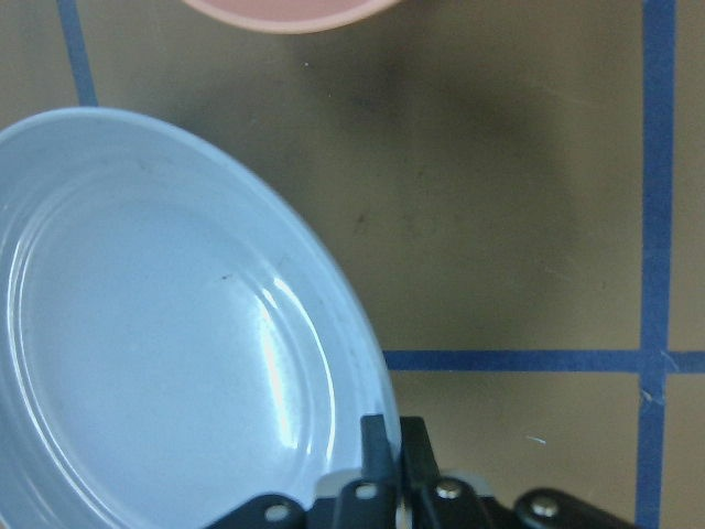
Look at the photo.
How far back from the lens is the surface at <384, 39>, in m? -> Roughly 0.20 m
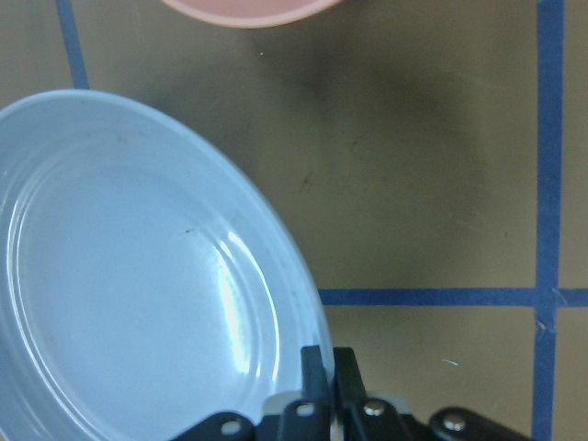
How far back from the lens is the surface at <69, 313>, in m? -> Roughly 0.21 m
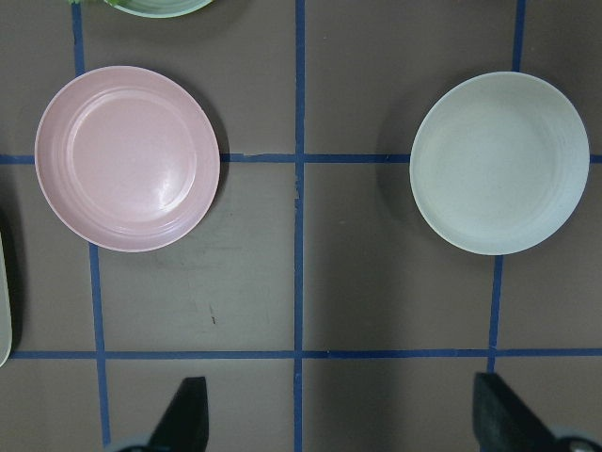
How far back from the lens is the surface at <522, 332>, in m? -> Roughly 0.54 m
